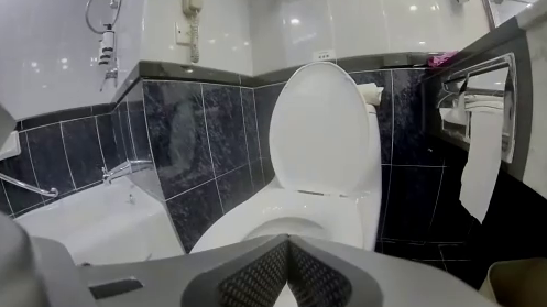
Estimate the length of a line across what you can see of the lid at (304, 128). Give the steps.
Real span ≈ 33.3 cm
Edges: (270, 128), (368, 128)
Span in pixels = 368 - 270 = 98 px
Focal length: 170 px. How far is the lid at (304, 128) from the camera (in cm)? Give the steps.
Depth = focal length × real span / span in pixels = 170 × 33.3 / 98 = 57.8 cm
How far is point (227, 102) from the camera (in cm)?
71.9
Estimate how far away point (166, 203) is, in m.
0.484
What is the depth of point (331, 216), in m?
0.413
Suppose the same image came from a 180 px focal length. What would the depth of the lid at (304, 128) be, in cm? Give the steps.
Depth = focal length × real span / span in pixels = 180 × 33.3 / 98 = 61.2 cm
